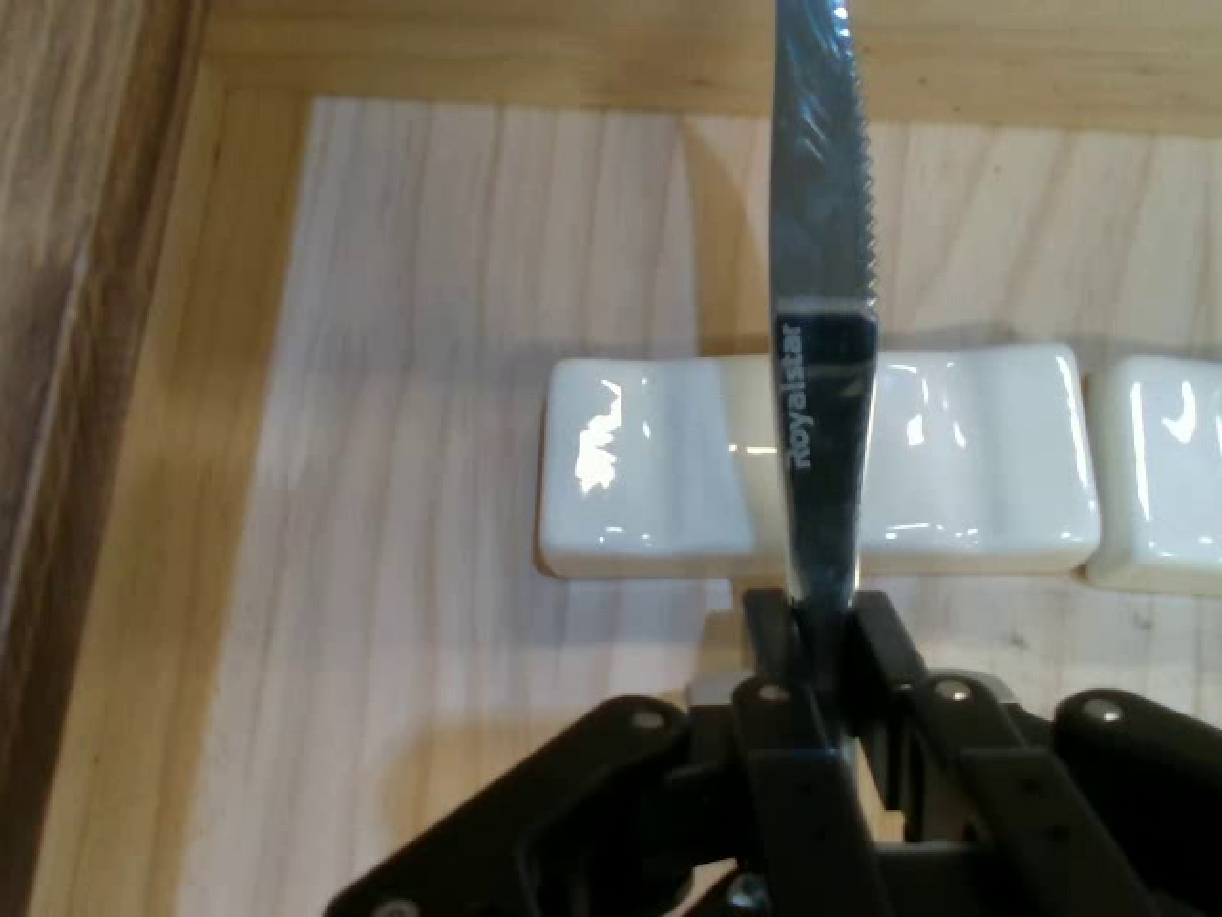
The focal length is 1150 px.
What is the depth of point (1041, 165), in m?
0.252
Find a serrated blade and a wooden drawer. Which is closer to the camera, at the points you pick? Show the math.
Serrated blade: at (825, 323), depth: about 16.5 cm
Wooden drawer: at (430, 199), depth: about 26.6 cm
Compare the depths: 16.5 < 26.6
Answer: serrated blade
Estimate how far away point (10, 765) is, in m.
0.141
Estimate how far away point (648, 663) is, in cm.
23.7
